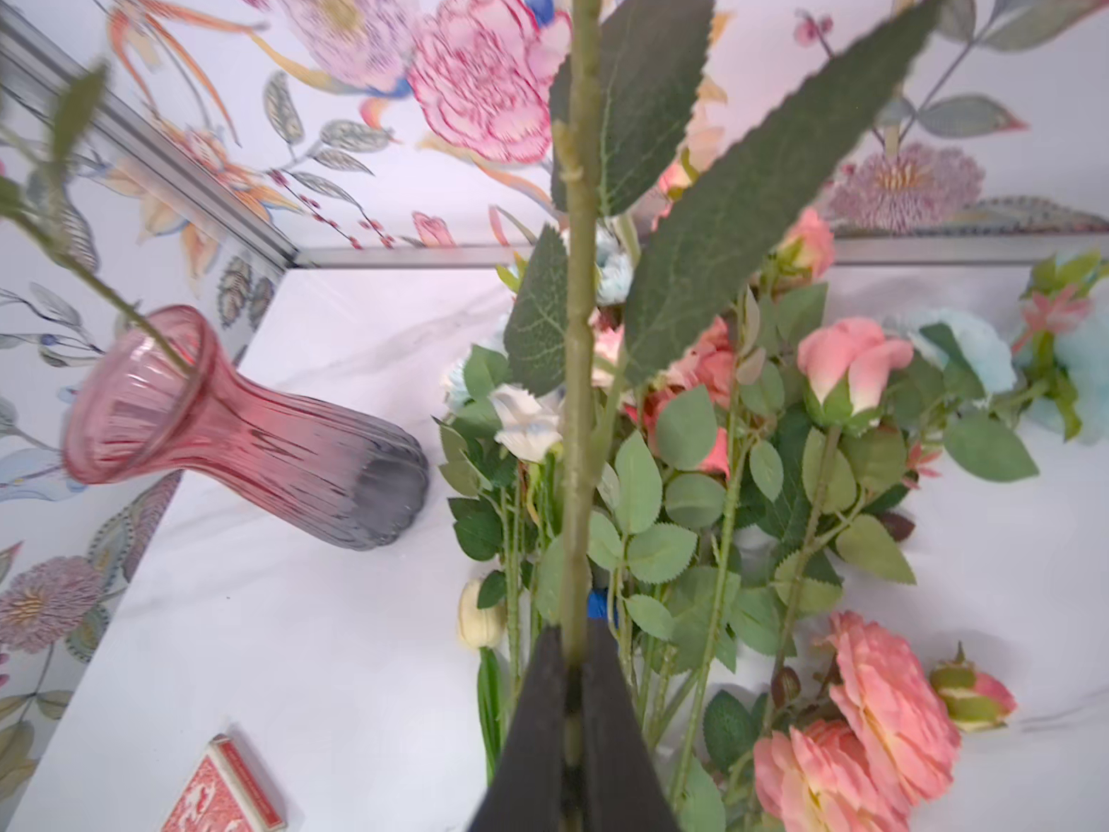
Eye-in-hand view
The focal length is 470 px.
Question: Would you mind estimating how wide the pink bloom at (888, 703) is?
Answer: ~39 millimeters

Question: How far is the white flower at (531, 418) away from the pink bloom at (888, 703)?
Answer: ~221 millimeters

